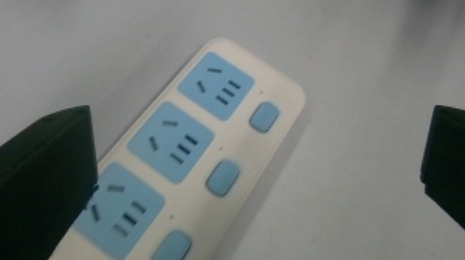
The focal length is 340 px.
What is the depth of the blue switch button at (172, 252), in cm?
15.1
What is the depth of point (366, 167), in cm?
21.2
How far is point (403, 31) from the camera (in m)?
0.270
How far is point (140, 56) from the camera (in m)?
0.227
